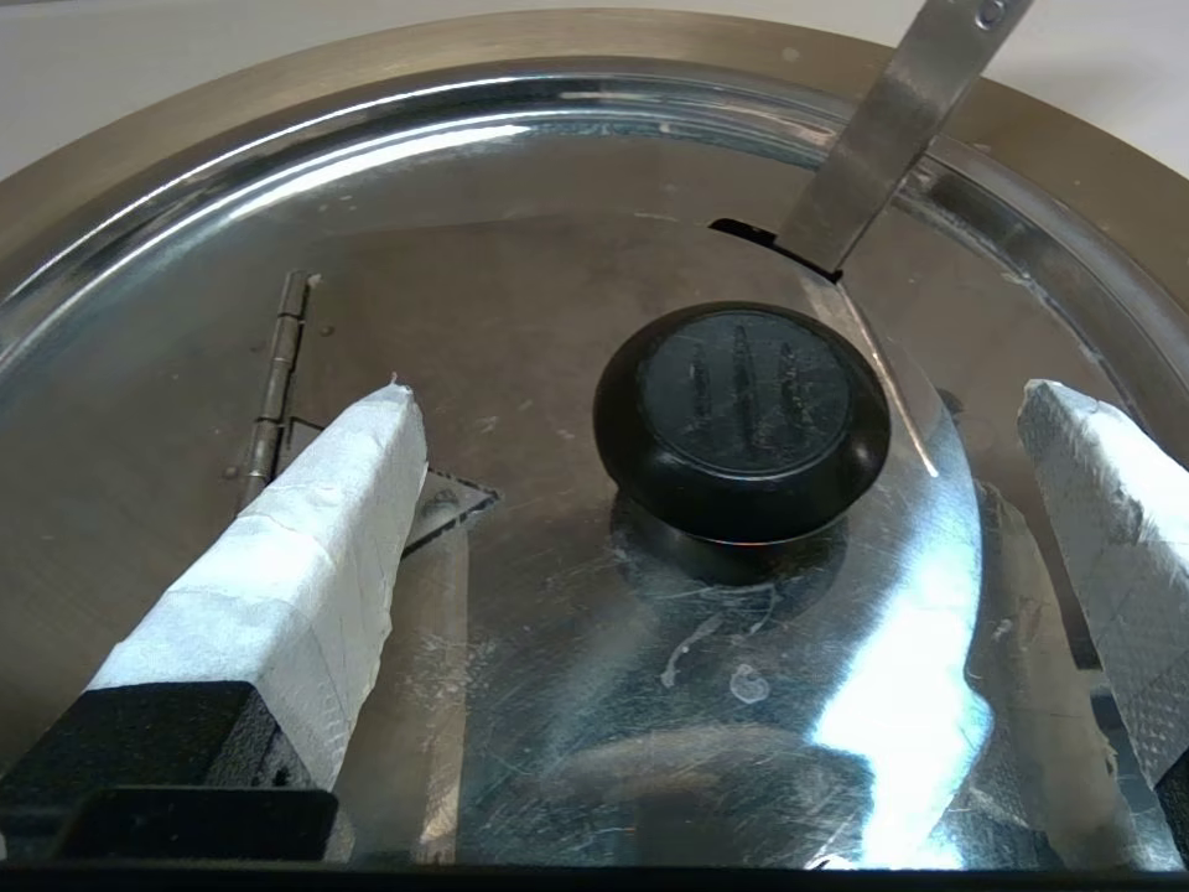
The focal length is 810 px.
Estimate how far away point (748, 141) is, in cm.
18.8
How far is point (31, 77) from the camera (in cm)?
21.8
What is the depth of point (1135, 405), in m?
0.144
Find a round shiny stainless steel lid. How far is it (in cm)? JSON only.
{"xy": [414, 208], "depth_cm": 17.5}
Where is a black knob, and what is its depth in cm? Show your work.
Position in the image: (738, 400)
Endpoints: (595, 423), (889, 423)
Apparent span = 889 - 595 = 294 px
True span ≈ 4.3 cm
Depth = focal length * true span / apparent span = 810 * 4.3 / 294 = 11.8 cm
